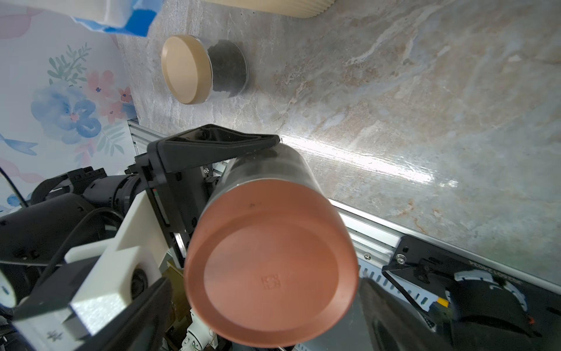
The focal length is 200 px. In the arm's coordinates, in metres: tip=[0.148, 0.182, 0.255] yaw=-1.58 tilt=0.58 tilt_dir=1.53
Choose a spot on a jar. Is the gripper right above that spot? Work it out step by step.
Jar: pixel (205, 71)
Going straight down, the gripper lands at: (269, 287)
Gap right in the picture: about -0.200 m
Gap up in the picture: about 0.091 m
Picture right, in the arm's axes = (cos(yaw), sin(yaw)) = (cos(-1.58), sin(-1.58)) = (-0.009, -1.000)
Picture up, in the arm's axes = (-sin(yaw), cos(yaw)) = (1.000, -0.009)
Move = gap right * picture right + gap up * picture up = -0.200 * (-0.009, -1.000) + 0.091 * (1.000, -0.009) = (0.093, 0.199) m
Goal = tip + move = (0.148, 0.182) + (0.093, 0.199) = (0.241, 0.381) m
Distance to move = sqrt(0.093^2 + 0.199^2) = 0.220 m
Lined up (within 0.02 m)? 0.220 >= 0.02, so no
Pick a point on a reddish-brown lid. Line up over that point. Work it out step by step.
Reddish-brown lid: pixel (271, 273)
Going straight down, the gripper lands at: (269, 287)
Gap right in the picture: about 0.004 m
Gap up in the picture: about 0.017 m
Picture right, in the arm's axes = (cos(yaw), sin(yaw)) = (cos(-1.58), sin(-1.58)) = (-0.009, -1.000)
Picture up, in the arm's axes = (-sin(yaw), cos(yaw)) = (1.000, -0.009)
Move = gap right * picture right + gap up * picture up = 0.004 * (-0.009, -1.000) + 0.017 * (1.000, -0.009) = (0.017, -0.004) m
Goal = tip + move = (0.148, 0.182) + (0.017, -0.004) = (0.165, 0.178) m
Distance to move = sqrt(0.017^2 + (-0.004)^2) = 0.017 m
Lined up to begin with (within 0.02 m)? 0.017 < 0.02, so yes
